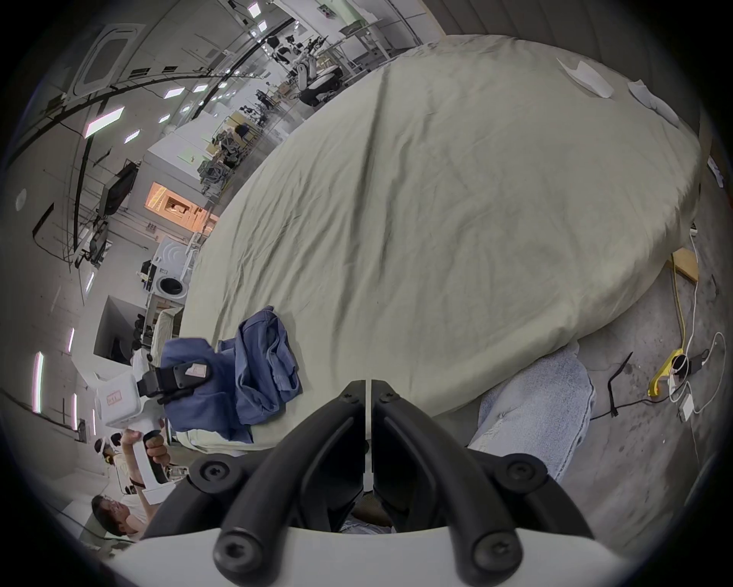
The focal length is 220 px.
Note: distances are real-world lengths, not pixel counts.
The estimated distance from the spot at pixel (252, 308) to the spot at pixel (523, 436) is 44.3 cm.
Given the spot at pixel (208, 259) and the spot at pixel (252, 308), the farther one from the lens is the spot at pixel (208, 259).
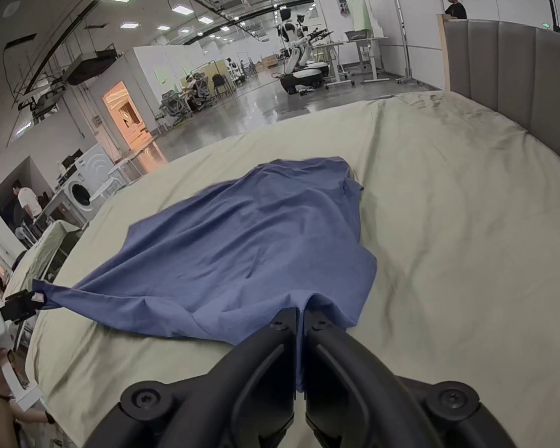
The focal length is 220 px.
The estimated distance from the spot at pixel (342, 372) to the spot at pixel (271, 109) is 351.5 cm.
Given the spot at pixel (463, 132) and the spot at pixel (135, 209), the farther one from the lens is the spot at pixel (135, 209).
